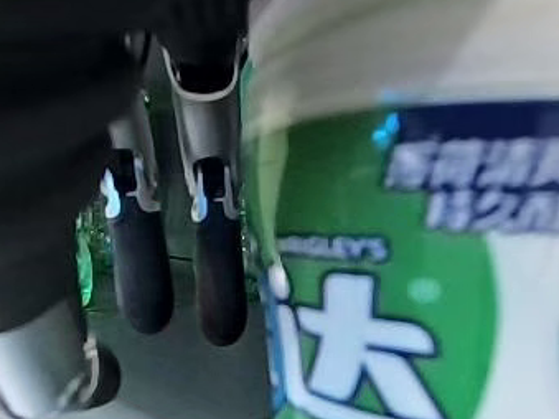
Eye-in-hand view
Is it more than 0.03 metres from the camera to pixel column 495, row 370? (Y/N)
Y
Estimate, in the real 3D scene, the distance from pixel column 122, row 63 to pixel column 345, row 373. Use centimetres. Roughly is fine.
4
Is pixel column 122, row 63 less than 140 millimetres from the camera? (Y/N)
Y
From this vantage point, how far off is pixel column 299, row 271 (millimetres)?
62
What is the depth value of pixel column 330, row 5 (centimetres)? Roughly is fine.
7
